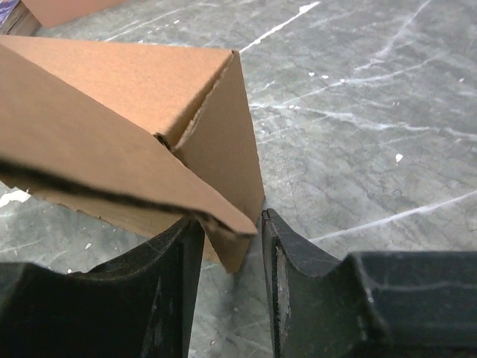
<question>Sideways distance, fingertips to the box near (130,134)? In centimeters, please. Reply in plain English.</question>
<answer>Centering the tool tip on the box near (130,134) calls for a sideways translation of 2.8 centimeters to the left.</answer>
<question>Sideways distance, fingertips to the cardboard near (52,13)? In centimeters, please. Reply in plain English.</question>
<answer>Centering the tool tip on the cardboard near (52,13) calls for a sideways translation of 23.7 centimeters to the left.</answer>
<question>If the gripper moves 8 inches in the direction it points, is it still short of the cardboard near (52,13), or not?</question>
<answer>yes</answer>
